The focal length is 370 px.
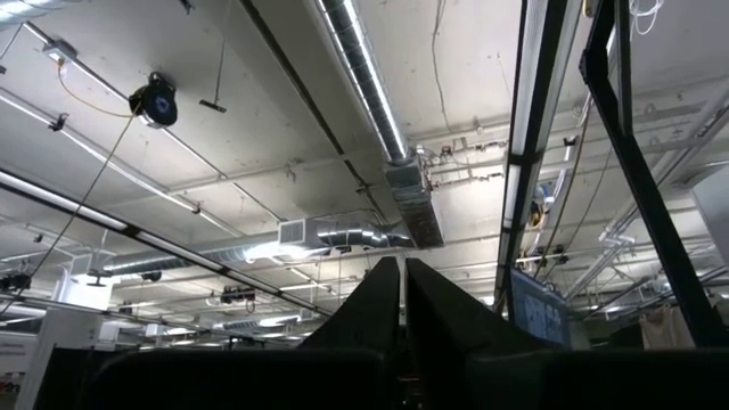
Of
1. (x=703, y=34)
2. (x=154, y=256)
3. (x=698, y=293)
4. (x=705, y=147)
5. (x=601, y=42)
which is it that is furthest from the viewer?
(x=154, y=256)

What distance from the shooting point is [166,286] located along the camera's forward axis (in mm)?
4562

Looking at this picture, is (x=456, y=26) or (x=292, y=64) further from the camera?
(x=292, y=64)

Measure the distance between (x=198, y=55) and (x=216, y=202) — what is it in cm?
143.9

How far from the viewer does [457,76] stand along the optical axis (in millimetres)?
2048

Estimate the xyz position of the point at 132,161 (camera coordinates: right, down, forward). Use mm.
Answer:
(-1635, -330, 2544)

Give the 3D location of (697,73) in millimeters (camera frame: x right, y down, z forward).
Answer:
(1952, -799, 2160)

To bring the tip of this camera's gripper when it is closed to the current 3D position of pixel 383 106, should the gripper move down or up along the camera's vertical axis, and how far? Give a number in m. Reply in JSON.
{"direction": "up", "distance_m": 0.543}

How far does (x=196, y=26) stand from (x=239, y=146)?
2.901 feet

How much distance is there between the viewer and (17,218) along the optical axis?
3086 mm

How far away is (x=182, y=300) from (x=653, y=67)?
17.139 ft

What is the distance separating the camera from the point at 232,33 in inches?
70.45

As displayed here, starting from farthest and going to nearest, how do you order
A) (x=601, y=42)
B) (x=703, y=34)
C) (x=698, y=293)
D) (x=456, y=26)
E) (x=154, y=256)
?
(x=154, y=256) > (x=703, y=34) > (x=456, y=26) > (x=601, y=42) > (x=698, y=293)

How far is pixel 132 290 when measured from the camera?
4530 mm

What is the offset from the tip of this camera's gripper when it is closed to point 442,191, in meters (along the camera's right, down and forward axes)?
(0.597, -0.154, 2.892)

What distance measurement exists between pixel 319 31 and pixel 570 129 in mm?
1826

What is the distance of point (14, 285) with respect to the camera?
3.78 m

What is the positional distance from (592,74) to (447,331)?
104.0cm

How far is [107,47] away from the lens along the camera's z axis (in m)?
1.80

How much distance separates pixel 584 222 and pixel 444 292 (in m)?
4.19

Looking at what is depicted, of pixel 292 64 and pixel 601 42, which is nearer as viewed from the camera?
pixel 601 42

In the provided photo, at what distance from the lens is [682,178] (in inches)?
123.04

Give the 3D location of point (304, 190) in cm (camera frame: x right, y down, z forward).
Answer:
(-51.6, -14.5, 302.2)

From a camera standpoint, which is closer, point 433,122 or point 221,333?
point 433,122

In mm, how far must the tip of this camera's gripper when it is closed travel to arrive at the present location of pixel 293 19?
1919

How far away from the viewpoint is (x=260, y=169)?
2741 mm

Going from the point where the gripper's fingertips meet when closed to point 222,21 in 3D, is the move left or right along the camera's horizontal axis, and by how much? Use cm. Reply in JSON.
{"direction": "left", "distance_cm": 69.8}
